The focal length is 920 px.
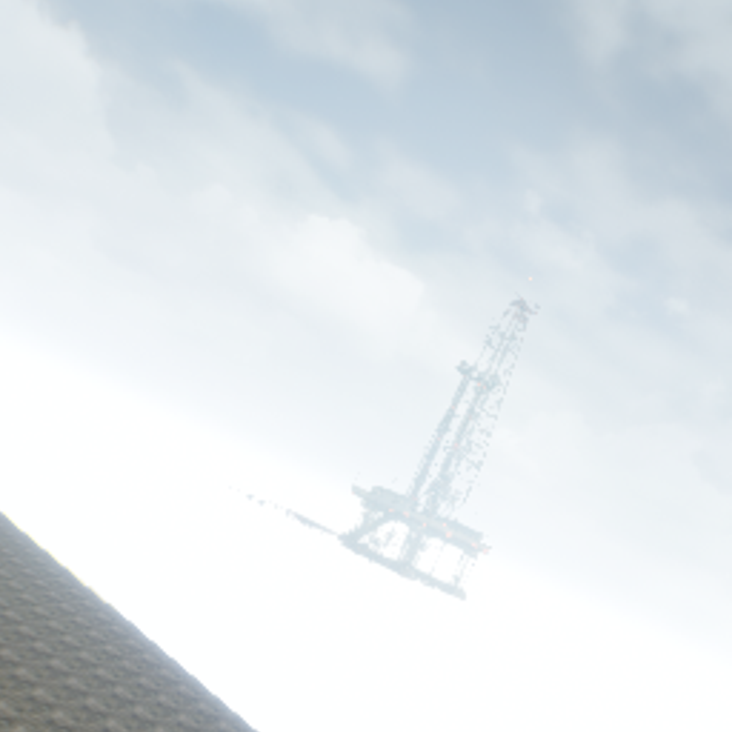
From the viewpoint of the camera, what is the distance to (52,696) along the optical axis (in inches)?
663

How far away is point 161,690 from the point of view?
1985 cm

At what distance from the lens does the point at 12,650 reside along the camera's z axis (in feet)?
61.3

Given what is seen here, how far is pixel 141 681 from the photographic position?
1993 centimetres

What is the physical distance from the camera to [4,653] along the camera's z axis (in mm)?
18299

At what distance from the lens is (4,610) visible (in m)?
21.5

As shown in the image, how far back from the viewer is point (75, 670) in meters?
18.9

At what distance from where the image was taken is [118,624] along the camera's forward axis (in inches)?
961
